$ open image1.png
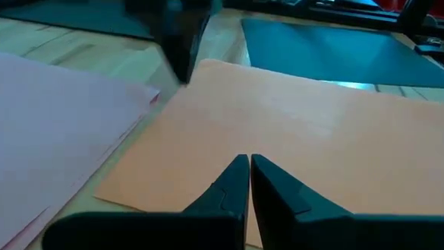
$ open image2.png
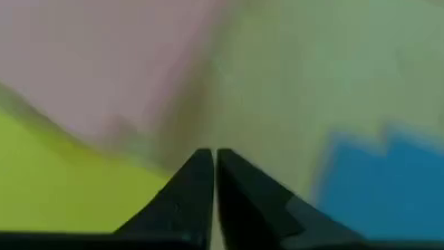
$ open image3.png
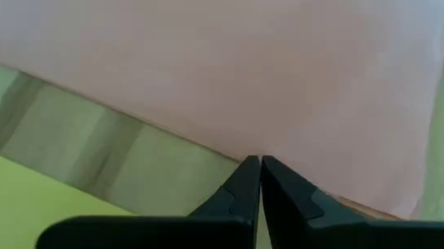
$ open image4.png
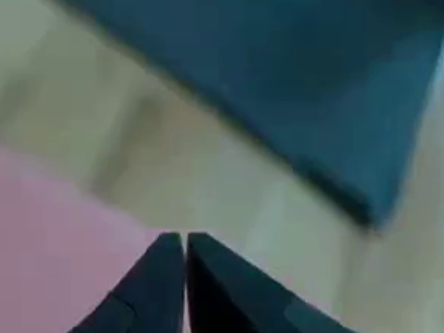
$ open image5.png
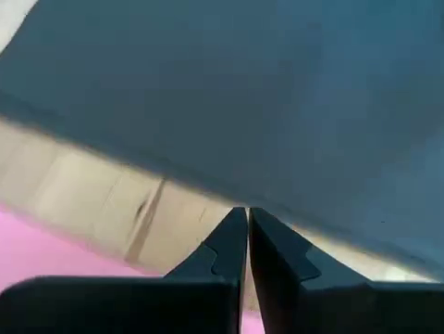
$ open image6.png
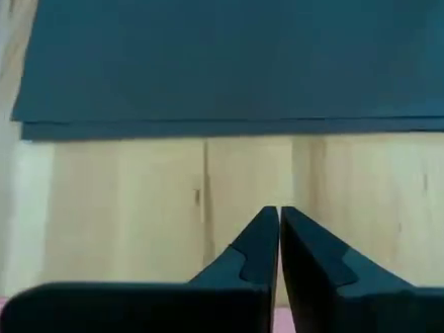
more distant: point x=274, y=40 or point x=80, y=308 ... Point x=274, y=40.
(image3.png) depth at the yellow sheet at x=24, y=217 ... 11.4 cm.
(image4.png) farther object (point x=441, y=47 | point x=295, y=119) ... Point x=441, y=47.
